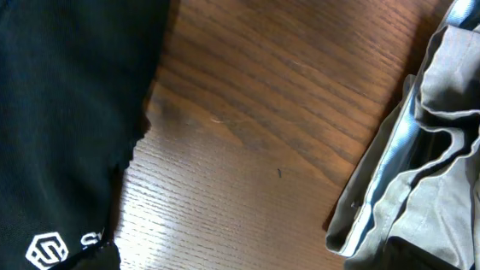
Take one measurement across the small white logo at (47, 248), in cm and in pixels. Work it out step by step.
True size ≈ 2.4 cm
Opposite edges: (28, 259), (62, 240)
Size in pixels = √((62 - 28)² + (259 - 240)²) = 39 px
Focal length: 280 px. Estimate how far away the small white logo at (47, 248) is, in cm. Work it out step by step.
Distance from the camera = focal length × true size / size in pixels = 280 × 2.4 / 39 = 17.2 cm
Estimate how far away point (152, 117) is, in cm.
18.3
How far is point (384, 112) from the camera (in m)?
0.214
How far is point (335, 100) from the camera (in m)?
0.205
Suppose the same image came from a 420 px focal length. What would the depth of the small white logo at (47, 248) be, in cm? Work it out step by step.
Distance from the camera = focal length × true size / size in pixels = 420 × 2.4 / 39 = 25.8 cm
